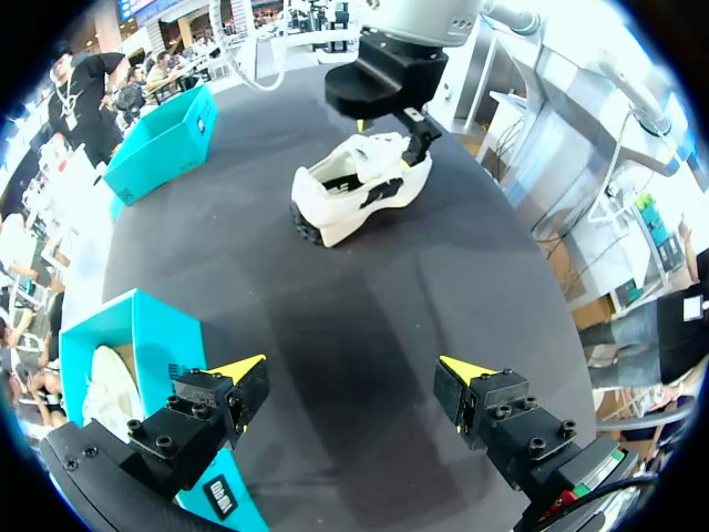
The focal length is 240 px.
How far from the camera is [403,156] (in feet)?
0.898

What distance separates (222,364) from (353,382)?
19.0 cm

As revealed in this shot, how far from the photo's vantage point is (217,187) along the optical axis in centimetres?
42.5

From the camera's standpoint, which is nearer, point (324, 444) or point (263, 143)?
point (324, 444)

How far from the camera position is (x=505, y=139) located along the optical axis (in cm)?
90.0

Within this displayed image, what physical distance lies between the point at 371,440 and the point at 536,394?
282 millimetres

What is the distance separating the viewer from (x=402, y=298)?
33.0 cm

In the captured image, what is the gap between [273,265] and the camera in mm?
349

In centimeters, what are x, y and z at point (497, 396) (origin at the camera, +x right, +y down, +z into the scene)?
(5.0, 4.3, 6.0)

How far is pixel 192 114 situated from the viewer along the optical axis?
37.8 centimetres

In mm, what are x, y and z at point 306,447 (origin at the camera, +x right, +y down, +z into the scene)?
(-61, 231, 241)

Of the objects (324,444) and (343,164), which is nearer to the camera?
(324,444)

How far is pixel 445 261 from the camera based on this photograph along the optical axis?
0.355m

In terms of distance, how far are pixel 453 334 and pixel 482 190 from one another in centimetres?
32.1

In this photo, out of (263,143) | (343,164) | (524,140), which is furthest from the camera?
(524,140)

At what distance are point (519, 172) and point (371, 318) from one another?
28.81 inches

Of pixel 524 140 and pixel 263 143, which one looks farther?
pixel 524 140

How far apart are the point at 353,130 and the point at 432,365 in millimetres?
534

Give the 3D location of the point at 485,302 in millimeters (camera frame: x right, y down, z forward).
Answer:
(211, 49, 327)

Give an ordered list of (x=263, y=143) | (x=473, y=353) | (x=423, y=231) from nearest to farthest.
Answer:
(x=473, y=353) → (x=423, y=231) → (x=263, y=143)

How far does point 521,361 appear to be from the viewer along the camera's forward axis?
28.5 centimetres

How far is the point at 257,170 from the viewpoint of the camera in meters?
0.442

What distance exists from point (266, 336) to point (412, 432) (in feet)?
0.790
